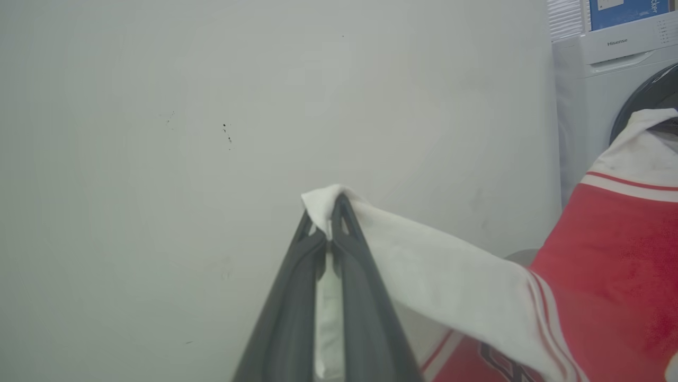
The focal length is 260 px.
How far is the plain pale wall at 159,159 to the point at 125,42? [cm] 20.2 cm
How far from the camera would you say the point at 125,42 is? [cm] 41.5 cm
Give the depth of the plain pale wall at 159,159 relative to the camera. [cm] 45.1 cm
